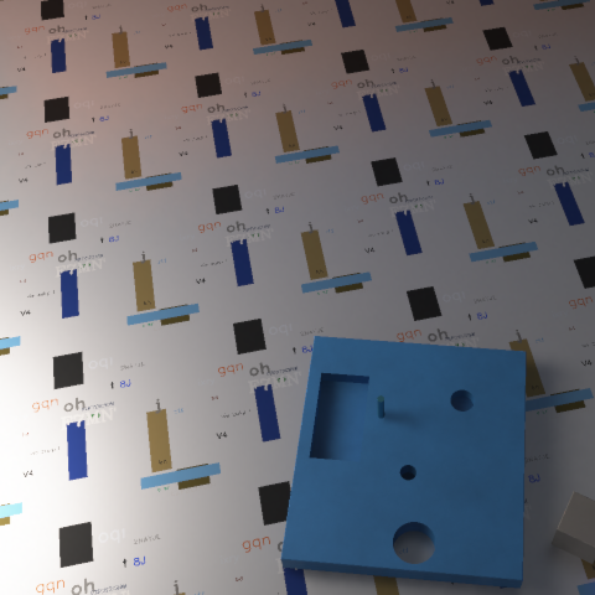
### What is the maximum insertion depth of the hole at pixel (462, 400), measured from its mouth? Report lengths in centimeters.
1.2

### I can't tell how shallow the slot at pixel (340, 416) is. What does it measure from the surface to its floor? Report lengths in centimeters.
1.4

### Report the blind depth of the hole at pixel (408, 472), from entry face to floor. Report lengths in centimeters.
1.6

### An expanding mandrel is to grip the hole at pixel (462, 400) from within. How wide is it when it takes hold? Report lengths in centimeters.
2.1

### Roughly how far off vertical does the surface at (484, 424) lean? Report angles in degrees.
90

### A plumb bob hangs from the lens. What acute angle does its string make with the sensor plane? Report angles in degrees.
56

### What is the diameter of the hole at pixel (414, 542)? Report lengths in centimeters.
3.5

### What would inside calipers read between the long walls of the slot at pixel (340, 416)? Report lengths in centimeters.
4.3

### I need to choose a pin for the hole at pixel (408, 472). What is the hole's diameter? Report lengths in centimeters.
1.4

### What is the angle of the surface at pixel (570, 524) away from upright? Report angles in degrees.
90

